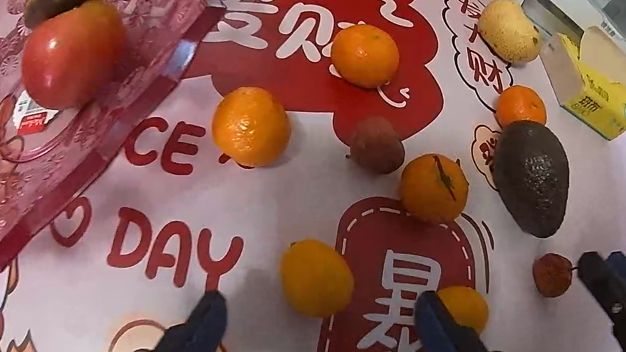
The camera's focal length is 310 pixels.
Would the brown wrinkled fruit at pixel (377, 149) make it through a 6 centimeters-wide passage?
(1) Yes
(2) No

(1) Yes

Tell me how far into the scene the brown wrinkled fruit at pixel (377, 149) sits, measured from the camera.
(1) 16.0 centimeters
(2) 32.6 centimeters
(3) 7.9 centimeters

(1) 16.0 centimeters

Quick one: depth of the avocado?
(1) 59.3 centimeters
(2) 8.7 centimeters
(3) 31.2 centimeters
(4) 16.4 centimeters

(4) 16.4 centimeters

